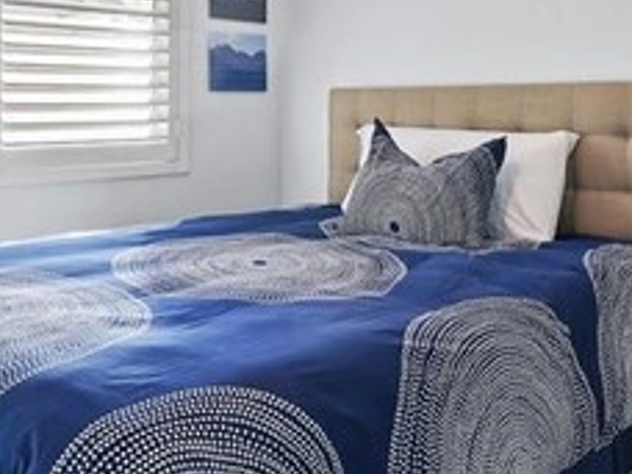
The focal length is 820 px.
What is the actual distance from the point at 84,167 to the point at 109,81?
1.33 feet

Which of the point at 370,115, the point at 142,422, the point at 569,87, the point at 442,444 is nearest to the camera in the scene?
the point at 142,422

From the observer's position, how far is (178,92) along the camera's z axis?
12.7 ft

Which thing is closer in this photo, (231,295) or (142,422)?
(142,422)

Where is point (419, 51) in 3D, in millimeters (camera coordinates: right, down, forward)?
(471, -854, 3626)

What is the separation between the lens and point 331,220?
10.3 ft

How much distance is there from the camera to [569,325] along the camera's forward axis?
220 centimetres

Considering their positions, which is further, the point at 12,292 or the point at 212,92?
the point at 212,92

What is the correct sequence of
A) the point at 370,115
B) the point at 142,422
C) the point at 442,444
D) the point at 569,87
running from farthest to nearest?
the point at 370,115 → the point at 569,87 → the point at 442,444 → the point at 142,422

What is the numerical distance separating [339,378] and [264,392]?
0.57 feet

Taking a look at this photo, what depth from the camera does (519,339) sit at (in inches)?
79.1

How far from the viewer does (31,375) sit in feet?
4.83

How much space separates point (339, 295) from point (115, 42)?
2133mm

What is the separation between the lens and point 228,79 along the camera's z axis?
4087mm

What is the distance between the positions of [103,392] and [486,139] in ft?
6.38

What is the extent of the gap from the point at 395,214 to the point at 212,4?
5.94 feet

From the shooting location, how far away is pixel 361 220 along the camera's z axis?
2.82 meters

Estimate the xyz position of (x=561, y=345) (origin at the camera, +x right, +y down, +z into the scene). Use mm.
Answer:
(619, 258, 2141)

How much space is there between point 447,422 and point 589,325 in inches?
28.3

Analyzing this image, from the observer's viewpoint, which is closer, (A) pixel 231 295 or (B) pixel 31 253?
(A) pixel 231 295

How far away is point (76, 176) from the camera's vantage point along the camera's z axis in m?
3.56

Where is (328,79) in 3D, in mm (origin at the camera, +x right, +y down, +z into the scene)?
(62, -815, 4072)

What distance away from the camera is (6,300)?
1.93 m
